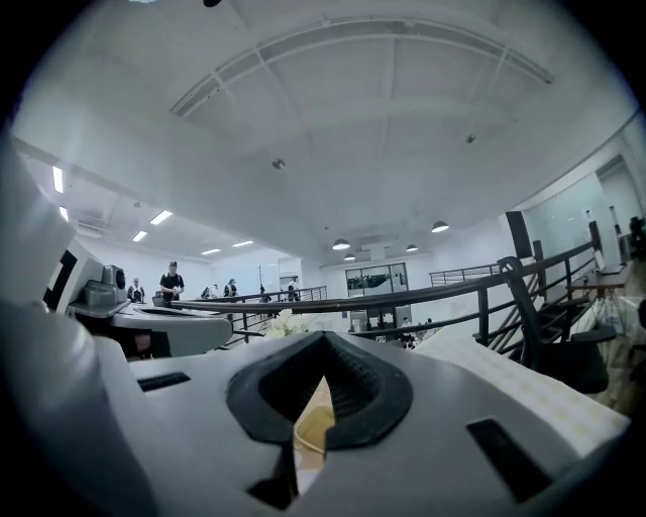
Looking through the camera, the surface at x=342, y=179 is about 322.5 centimetres away.
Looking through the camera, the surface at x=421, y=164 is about 275.3 centimetres away.
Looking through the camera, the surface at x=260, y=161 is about 248.8 centimetres away.
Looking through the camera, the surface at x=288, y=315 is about 57.4 centimetres away.
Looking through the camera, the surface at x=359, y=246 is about 638.9 centimetres away.
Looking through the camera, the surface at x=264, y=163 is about 255.5 centimetres away.
